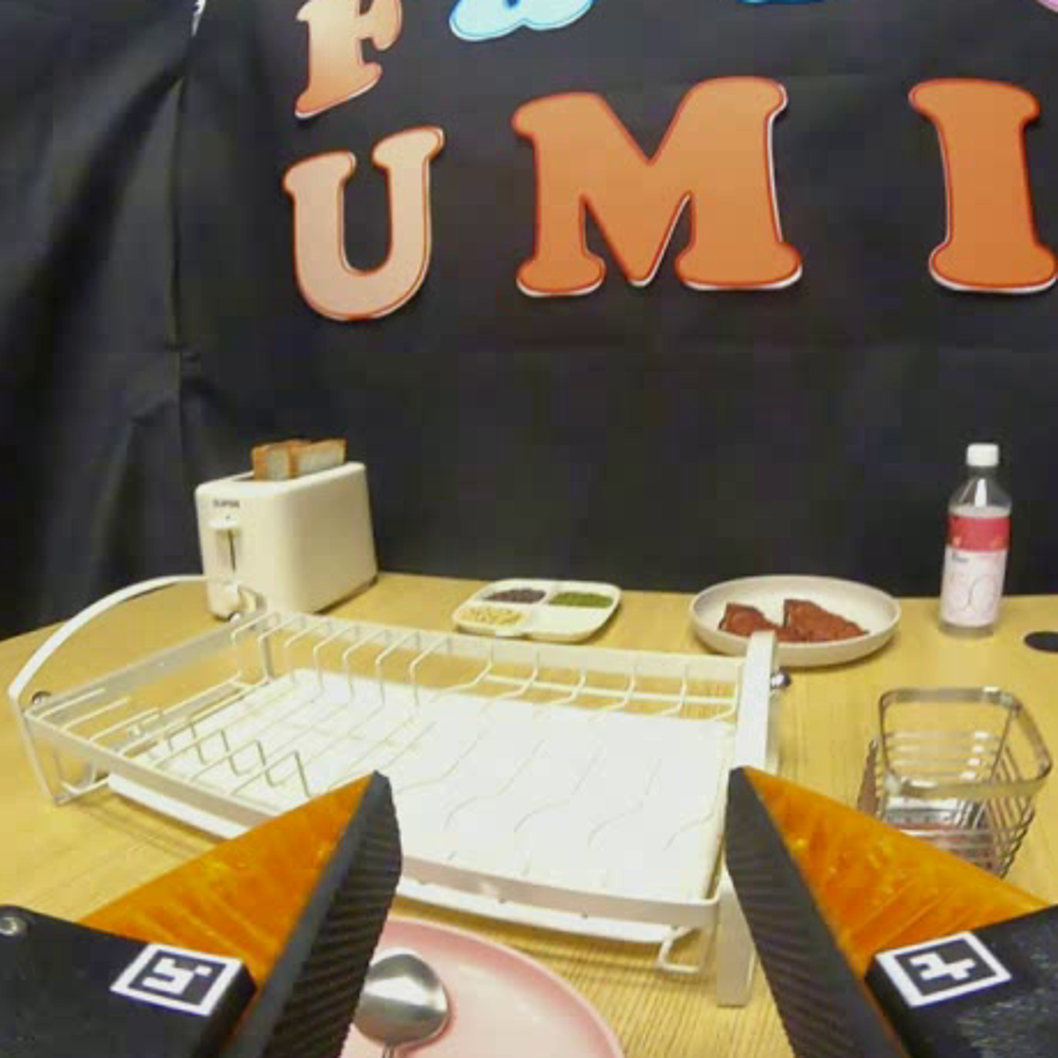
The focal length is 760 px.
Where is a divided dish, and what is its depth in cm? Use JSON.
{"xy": [535, 607], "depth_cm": 71.8}
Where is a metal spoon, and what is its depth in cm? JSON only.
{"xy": [395, 1029], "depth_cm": 19.3}
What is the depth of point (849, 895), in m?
0.09
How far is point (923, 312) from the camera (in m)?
0.74
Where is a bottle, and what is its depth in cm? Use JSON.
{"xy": [978, 540], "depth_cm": 56.8}
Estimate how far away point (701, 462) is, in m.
0.85
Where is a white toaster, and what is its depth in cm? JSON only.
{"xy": [284, 533], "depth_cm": 67.3}
